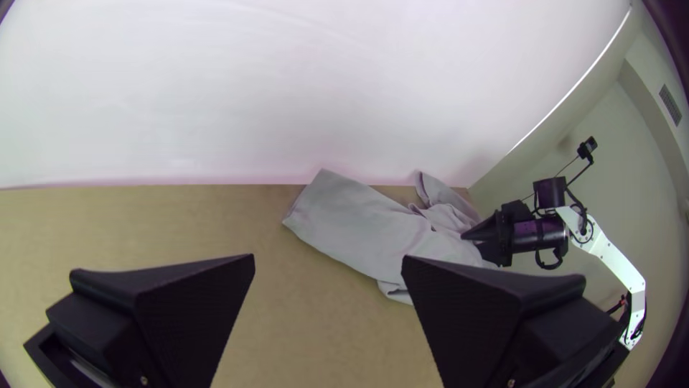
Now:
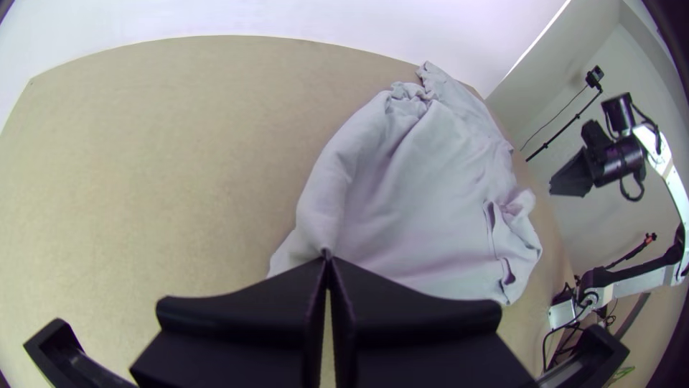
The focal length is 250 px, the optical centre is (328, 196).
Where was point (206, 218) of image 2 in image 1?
out of view
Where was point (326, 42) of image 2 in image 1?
[300, 180]
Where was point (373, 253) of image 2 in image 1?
out of view
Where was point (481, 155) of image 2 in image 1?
hidden
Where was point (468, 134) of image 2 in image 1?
hidden
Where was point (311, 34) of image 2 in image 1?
[280, 172]
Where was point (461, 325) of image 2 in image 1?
on the gripper
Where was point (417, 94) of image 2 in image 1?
hidden
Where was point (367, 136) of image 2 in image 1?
out of view
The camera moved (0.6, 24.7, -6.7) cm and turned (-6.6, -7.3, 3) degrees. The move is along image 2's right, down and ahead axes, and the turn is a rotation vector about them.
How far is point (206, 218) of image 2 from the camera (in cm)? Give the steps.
In image 1: out of view, so can't triangulate
Estimated depth ~ 19.5 cm
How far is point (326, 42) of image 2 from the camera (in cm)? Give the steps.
In image 1: (300, 180)
Lens distortion: too large to triangulate
Estimated depth ~ 43.6 cm
